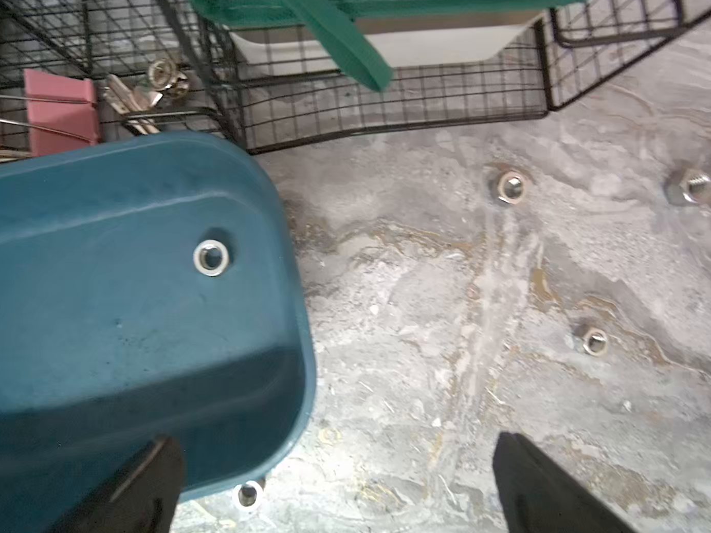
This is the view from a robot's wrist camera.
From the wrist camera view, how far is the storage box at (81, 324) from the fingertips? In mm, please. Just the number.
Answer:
213
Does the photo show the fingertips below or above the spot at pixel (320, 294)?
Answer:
below
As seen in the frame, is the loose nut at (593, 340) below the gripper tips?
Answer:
no
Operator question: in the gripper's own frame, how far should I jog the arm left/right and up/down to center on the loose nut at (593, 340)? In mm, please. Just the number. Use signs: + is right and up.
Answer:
181, -76
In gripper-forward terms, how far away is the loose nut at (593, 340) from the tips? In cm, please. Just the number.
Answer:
13.8
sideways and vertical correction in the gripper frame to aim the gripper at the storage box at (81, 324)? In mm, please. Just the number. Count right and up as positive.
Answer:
-170, -50
